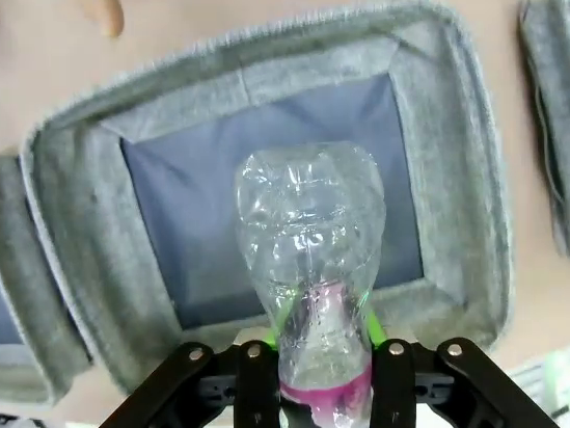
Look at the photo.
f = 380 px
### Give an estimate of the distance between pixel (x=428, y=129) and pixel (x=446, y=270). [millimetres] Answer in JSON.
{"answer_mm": 105}

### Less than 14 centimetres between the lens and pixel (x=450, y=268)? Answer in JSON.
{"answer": false}

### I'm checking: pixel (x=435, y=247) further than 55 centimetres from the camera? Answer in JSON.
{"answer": false}

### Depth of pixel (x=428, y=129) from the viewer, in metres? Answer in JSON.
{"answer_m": 0.242}

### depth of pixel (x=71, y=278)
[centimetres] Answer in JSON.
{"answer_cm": 22.8}

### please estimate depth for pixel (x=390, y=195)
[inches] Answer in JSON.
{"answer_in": 10.4}

